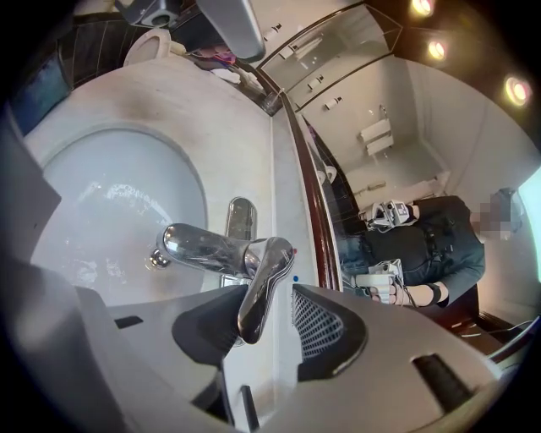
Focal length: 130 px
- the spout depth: 97 mm.
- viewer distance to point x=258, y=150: 385 mm.
